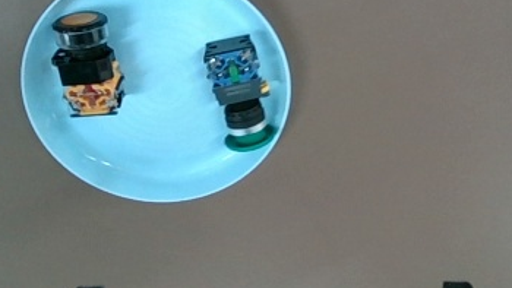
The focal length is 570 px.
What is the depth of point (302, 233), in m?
0.49
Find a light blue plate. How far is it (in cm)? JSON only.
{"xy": [160, 151], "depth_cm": 43.8}
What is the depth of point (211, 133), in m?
0.44
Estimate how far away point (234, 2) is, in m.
0.39
